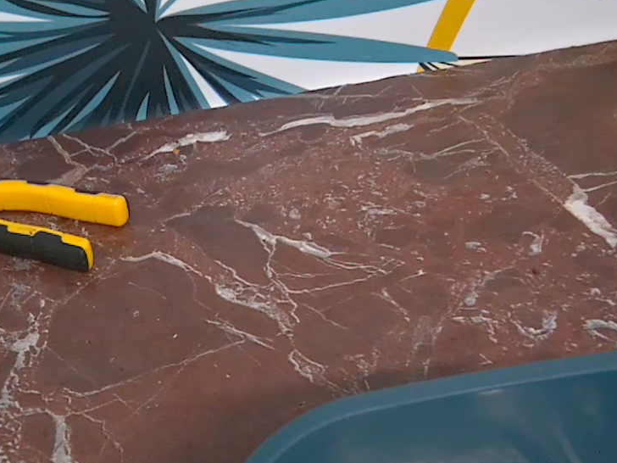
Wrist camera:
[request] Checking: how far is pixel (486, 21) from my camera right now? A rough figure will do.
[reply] around 19 in
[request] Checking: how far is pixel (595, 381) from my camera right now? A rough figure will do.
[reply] around 7 in
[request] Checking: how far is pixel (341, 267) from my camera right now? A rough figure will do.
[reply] around 11 in
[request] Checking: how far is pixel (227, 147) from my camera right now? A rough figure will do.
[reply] around 15 in
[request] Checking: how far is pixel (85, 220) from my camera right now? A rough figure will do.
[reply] around 12 in
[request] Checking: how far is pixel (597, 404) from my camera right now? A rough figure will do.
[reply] around 7 in
